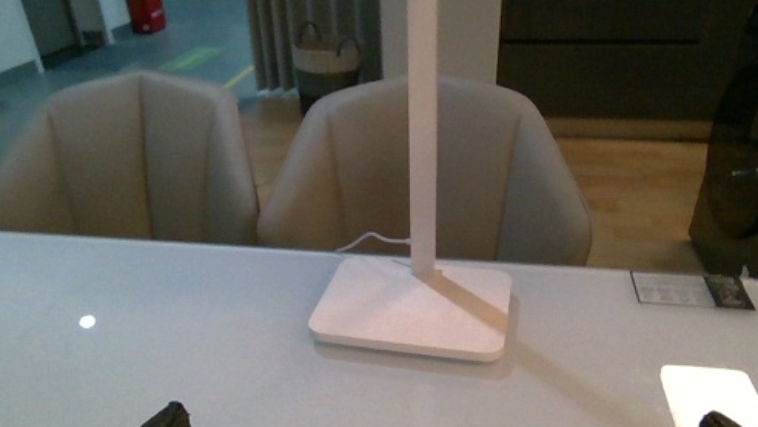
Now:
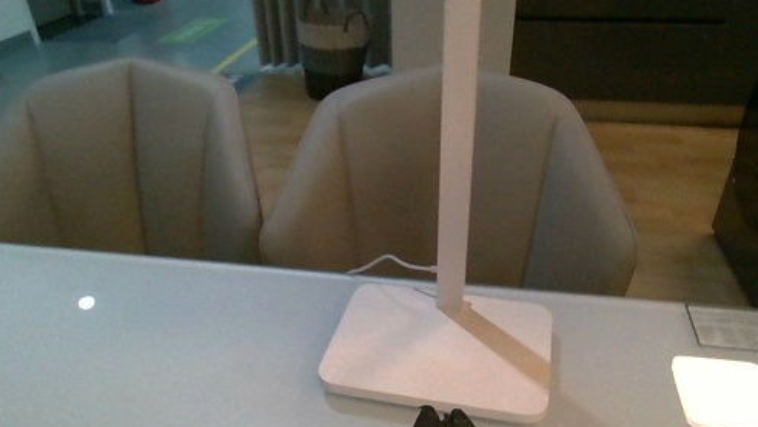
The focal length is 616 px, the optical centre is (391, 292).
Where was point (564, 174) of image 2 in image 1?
[527, 165]
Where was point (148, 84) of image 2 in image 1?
[157, 92]
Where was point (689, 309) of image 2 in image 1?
[633, 274]
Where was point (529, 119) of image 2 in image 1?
[495, 117]
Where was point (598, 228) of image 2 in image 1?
[557, 211]
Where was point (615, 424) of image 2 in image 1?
[562, 363]
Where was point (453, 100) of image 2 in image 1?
[417, 89]
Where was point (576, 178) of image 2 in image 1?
[537, 167]
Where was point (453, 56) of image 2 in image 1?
[415, 51]
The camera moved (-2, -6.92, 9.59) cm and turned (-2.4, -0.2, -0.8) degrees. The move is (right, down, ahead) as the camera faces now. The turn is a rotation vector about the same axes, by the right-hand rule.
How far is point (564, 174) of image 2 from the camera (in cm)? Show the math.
In image 1: (527, 165)
Lens distortion: small
Without the rotation = (527, 165) rotated by (2.4, 0.2, 0.8) degrees = (533, 140)
Disparity in y = 140 - 174 = -34 px
Pixels from centre = 140 - 292 = -152 px
Depth = (focal length * move down - pixels from centre * move ahead) / disparity = (616 * (-6.92) - (-152) * 9.59) / (-34) = (-4262.72 - (-1457.68)) / (-34) = -2805.04 / (-34) = 82.5 cm
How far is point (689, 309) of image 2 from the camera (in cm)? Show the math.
In image 1: (633, 274)
Lens distortion: small
Without the rotation = (633, 274) rotated by (2.4, 0.2, 0.8) degrees = (636, 251)
Disparity in y = 251 - 309 = -58 px
Pixels from centre = 251 - 292 = -41 px
Depth = (focal length * move down - pixels from centre * move ahead) / disparity = (616 * (-6.92) - (-41) * 9.59) / (-58) = (-4262.72 - (-393.19)) / (-58) = -3869.53 / (-58) = 66.7 cm
